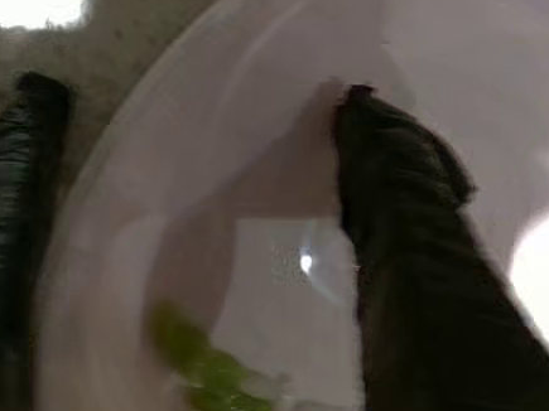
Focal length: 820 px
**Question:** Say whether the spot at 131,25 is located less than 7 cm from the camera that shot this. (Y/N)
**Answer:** N

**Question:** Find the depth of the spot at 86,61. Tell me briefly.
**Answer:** Its depth is about 14.7 cm.

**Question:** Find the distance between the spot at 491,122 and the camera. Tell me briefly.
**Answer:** I'd estimate 16.2 cm.

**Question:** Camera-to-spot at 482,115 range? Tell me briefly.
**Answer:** About 16.1 cm from the camera.

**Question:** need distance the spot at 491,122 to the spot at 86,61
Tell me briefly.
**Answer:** ~7.6 cm

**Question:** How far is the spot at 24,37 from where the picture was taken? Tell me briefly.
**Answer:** It's 14.3 cm away.

